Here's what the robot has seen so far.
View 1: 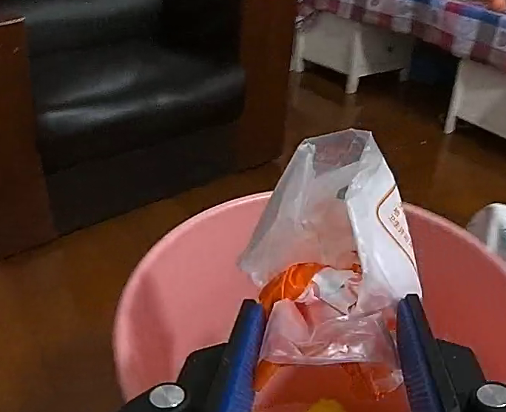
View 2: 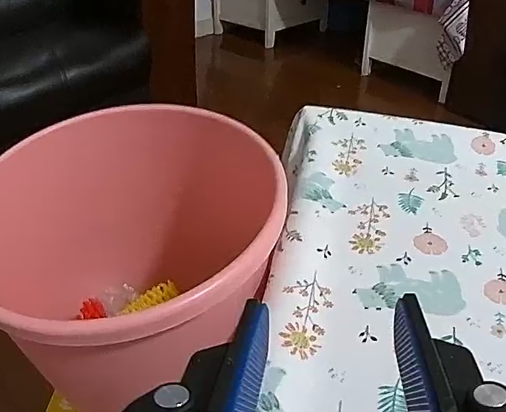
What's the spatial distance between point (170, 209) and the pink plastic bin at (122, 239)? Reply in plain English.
Measured point to point, point (170, 209) and the pink plastic bin at (122, 239) are 0.06 m apart.
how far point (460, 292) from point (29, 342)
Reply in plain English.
Measured in 3D, the distance from point (460, 292) to point (29, 342) is 0.25 m.
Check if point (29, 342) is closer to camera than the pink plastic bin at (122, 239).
yes
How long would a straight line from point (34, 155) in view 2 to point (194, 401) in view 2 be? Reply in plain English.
A string stretched from point (34, 155) in view 2 to point (194, 401) in view 2 would measure 0.30 m.
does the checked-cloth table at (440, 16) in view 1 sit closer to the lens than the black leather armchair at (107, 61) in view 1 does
no
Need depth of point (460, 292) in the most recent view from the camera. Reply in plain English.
Measured from the camera, point (460, 292) in the most recent view is 0.25 m away.
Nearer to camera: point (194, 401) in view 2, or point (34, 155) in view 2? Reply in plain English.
Depth-wise, of point (194, 401) in view 2 and point (34, 155) in view 2, the nearer is point (194, 401) in view 2.
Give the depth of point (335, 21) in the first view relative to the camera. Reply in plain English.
The camera's distance to point (335, 21) in the first view comes out to 1.92 m.
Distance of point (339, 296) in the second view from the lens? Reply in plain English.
Looking through the camera, point (339, 296) in the second view is about 0.25 m away.
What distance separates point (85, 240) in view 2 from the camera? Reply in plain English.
The distance between the lens and point (85, 240) in view 2 is 0.39 m.
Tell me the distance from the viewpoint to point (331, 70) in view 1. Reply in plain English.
The depth of point (331, 70) in view 1 is 2.24 m.
